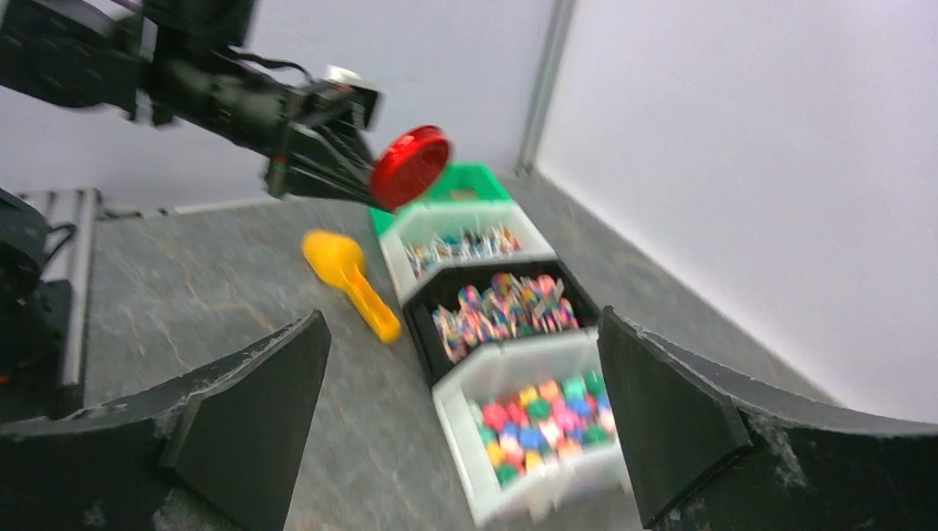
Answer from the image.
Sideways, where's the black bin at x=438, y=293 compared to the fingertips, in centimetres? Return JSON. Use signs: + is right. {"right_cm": -2.9}
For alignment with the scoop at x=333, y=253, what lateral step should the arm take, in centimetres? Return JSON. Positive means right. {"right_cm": -15.6}
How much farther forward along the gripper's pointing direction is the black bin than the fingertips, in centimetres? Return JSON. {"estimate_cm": 22.1}
